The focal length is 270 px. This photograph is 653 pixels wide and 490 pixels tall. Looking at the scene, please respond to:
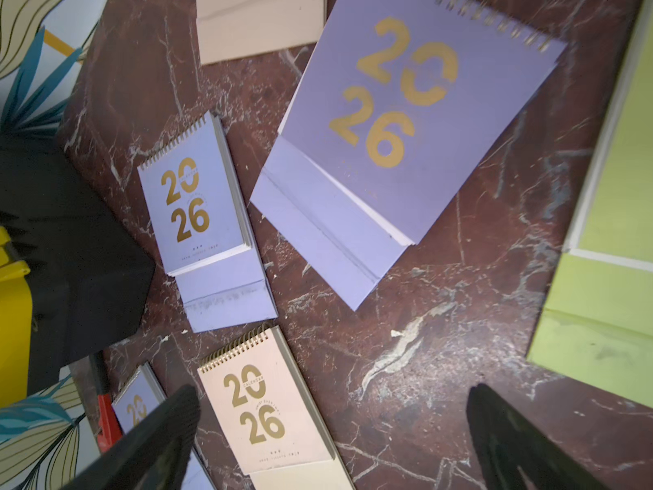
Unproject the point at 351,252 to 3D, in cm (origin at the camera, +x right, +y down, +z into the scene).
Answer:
(2.2, 0.6, 24.1)

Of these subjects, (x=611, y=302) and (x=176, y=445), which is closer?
(x=176, y=445)

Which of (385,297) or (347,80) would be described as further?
(385,297)

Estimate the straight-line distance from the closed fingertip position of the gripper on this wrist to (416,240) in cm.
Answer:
13.6

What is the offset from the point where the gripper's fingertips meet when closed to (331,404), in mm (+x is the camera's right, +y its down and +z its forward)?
(3, 102, 186)

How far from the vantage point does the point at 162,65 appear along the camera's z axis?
333 mm

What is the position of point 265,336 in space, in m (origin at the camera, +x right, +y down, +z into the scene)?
(-0.065, 0.091, 0.295)

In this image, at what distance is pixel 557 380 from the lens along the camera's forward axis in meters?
0.184

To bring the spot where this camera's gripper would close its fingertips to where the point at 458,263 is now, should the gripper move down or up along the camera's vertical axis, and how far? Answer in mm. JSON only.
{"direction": "up", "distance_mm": 36}

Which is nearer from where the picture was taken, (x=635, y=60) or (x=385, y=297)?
(x=635, y=60)

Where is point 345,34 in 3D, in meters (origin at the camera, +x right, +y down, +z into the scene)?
(0.015, -0.149, 0.205)

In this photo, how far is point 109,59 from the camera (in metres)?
0.383

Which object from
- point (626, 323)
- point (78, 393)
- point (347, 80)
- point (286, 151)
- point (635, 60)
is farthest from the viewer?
point (78, 393)

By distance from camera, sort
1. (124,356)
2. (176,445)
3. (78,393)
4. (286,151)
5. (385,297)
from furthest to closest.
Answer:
(78,393)
(124,356)
(286,151)
(385,297)
(176,445)

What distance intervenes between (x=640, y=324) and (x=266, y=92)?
0.319 metres

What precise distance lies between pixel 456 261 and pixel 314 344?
6.20 inches

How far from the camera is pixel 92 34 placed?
1.399 feet

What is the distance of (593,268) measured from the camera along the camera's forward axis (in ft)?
0.528

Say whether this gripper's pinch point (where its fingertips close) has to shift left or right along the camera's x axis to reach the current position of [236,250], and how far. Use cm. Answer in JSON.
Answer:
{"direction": "left", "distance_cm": 10.1}

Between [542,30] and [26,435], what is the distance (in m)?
0.993

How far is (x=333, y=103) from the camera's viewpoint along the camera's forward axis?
218mm

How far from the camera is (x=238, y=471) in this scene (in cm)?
37.5

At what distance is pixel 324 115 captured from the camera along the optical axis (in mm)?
224

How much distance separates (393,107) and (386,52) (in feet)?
0.118

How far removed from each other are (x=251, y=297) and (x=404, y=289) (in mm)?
170

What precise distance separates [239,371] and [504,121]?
0.335 meters

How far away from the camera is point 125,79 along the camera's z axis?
1.224 ft
